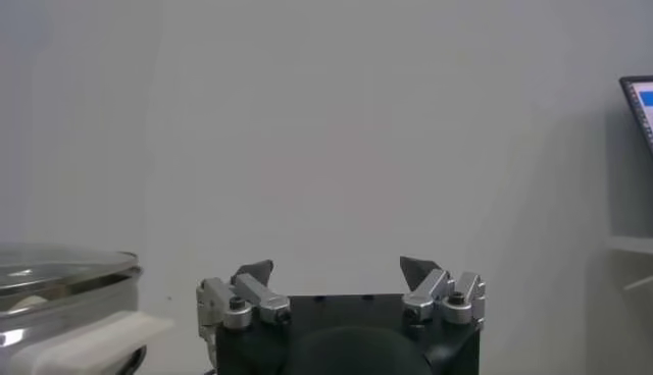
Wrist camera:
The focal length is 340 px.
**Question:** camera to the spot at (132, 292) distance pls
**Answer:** approximately 25.2 cm

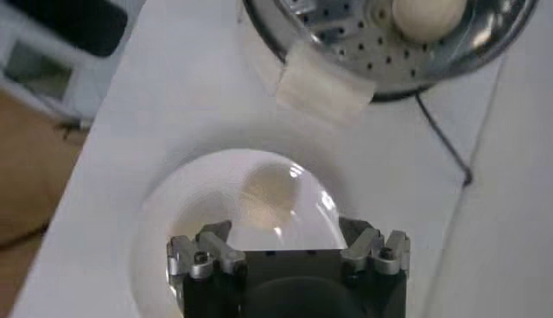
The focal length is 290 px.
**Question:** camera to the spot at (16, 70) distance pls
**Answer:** approximately 83.9 cm

